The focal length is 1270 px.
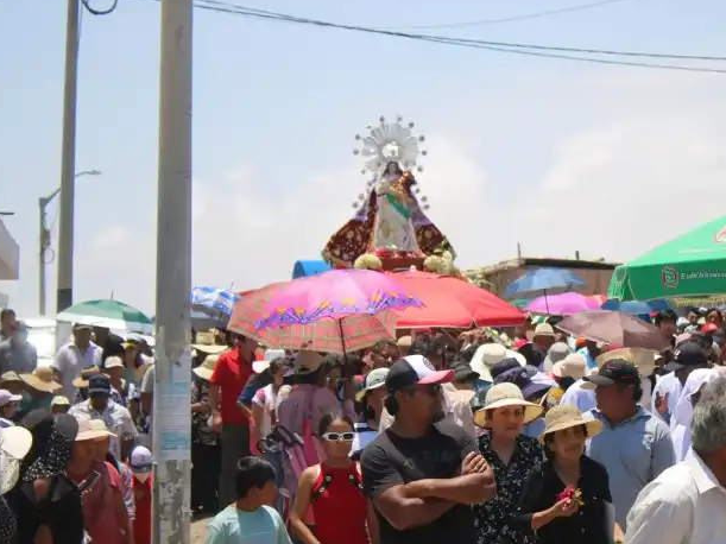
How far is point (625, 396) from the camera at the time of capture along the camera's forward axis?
7206 millimetres

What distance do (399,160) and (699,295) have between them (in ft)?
51.2

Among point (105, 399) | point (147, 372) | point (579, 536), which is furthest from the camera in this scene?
point (147, 372)

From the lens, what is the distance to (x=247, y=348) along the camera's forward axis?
12.5m

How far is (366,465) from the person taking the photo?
19.2 ft

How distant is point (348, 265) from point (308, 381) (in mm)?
11529

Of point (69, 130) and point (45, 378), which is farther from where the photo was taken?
point (69, 130)

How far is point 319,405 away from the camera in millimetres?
10090

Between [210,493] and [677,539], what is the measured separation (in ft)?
34.3

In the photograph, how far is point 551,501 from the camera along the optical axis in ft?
21.1

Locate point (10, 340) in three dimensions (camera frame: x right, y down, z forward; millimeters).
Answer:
(-4505, 875, 16412)

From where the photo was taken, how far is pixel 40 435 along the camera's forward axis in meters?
8.76

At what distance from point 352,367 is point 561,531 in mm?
6322

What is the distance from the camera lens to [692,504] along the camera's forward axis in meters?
4.14

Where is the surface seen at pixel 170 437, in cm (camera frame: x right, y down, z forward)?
(-107, 92, 706)

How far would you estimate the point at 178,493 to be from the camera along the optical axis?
276 inches

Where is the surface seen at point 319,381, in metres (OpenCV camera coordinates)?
(-0.36, 0.90, 10.36)

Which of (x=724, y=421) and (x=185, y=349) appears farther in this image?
(x=185, y=349)

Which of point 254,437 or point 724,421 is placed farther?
point 254,437

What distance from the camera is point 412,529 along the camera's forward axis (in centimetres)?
568

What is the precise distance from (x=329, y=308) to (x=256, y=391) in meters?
1.18

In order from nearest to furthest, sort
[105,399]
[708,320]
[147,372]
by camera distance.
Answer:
[105,399]
[147,372]
[708,320]

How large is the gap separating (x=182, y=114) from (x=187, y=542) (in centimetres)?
242
